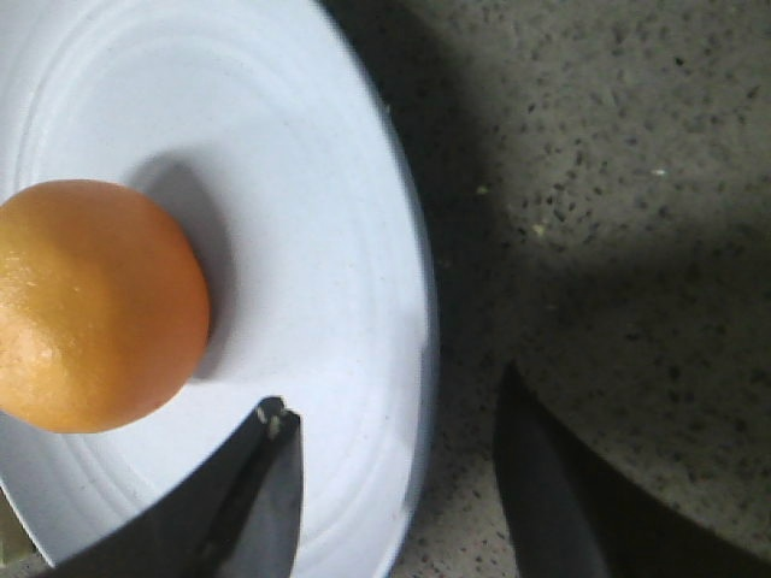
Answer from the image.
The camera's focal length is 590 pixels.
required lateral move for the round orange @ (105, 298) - left
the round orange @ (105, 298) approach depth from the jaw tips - 4.3 centimeters
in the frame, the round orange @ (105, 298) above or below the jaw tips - above
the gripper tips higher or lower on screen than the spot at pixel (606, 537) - higher
